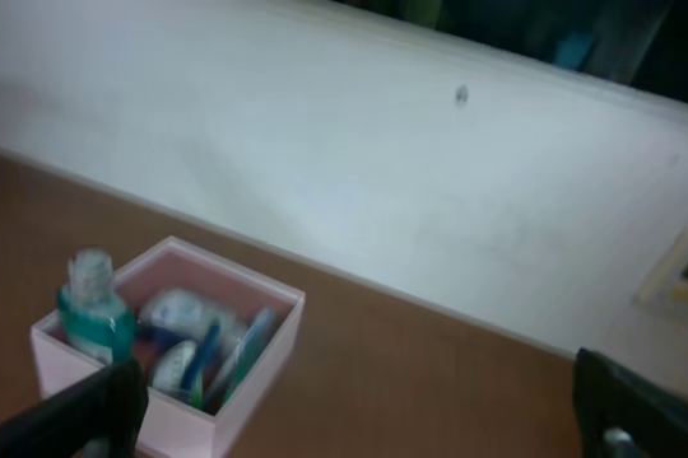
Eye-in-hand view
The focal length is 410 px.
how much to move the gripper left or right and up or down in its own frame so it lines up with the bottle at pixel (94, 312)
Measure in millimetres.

211 mm to the left and 137 mm down

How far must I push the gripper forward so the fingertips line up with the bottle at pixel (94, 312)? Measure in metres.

0.211 m

